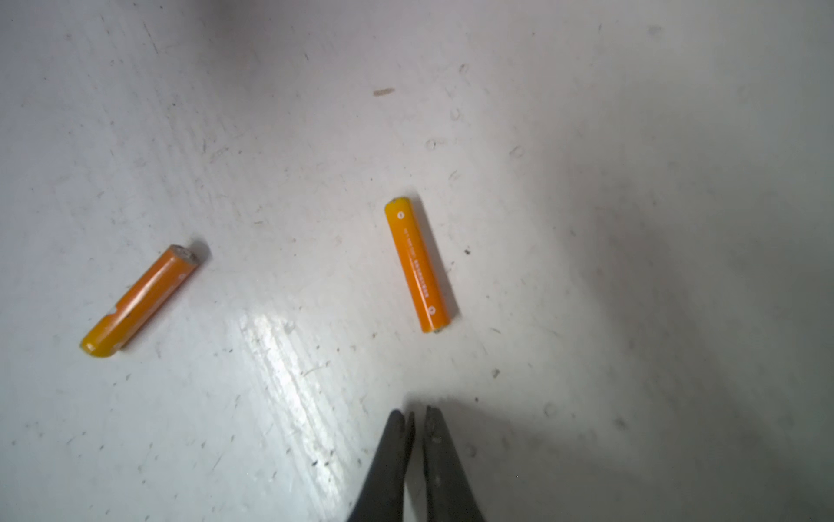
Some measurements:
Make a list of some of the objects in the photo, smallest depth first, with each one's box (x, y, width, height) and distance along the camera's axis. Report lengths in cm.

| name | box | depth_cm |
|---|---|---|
| orange battery | [385, 197, 65, 136] | 9.6 |
| orange battery | [80, 245, 119, 112] | 10.3 |

